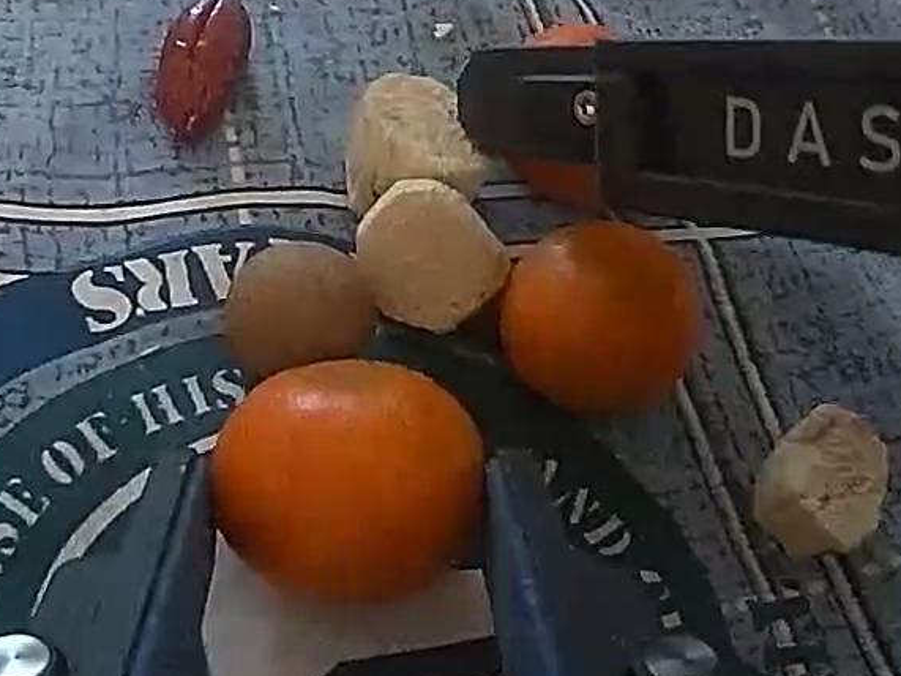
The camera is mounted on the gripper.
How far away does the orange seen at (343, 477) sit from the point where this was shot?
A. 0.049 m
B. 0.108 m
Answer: B
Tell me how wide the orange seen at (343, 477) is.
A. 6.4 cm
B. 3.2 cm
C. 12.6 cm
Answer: B
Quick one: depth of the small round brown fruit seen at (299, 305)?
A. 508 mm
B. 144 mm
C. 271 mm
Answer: B
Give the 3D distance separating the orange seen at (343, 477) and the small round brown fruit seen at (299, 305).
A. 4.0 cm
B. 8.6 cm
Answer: A
